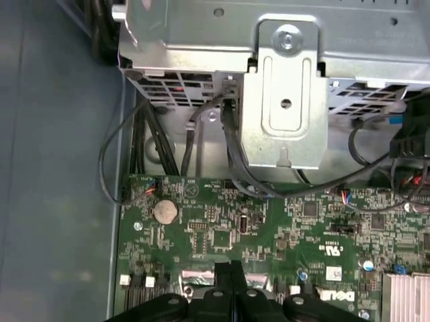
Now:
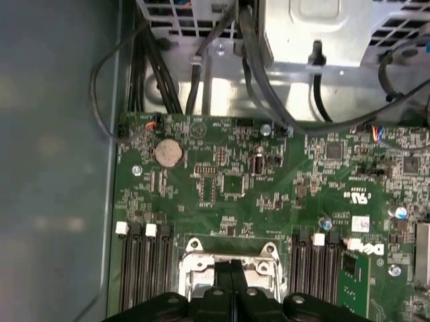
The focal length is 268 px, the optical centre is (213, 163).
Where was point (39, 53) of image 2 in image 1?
[60, 160]
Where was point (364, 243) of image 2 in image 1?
[337, 291]
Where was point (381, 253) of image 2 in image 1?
[352, 299]
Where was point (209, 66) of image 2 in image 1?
[202, 129]
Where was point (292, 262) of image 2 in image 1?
hidden
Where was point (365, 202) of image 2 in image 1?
[338, 254]
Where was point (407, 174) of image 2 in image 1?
[374, 230]
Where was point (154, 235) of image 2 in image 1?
[152, 286]
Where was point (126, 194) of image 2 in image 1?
[128, 247]
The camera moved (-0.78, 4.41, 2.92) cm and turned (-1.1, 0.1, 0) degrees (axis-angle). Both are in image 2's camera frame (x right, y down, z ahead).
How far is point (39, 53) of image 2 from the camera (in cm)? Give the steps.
In image 1: (60, 160)
Lens distortion: small
Without the rotation = (60, 160) rotated by (1.1, -0.1, 0) degrees = (59, 155)
Disparity in y = 155 - 53 = 102 px
Pixels from centre = 155 - 163 = -8 px
Depth = (focal length · move down - pixels from centre · move ahead) / disparity = (268 · 4.41 - (-8) · 2.92) / 102 = (1181.88 - (-23.36)) / 102 = 1205.24 / 102 = 11.8 cm
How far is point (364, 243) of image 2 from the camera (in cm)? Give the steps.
In image 1: (337, 291)
Lens distortion: small
Without the rotation = (337, 291) rotated by (1.1, -0.1, 0) degrees = (335, 285)
Disparity in y = 285 - 243 = 42 px
Pixels from centre = 285 - 163 = 122 px
Depth = (focal length · move down - pixels from centre · move ahead) / disparity = (268 · 4.41 - 122 · 2.92) / 42 = (1181.88 - 356.24) / 42 = 825.64 / 42 = 19.7 cm
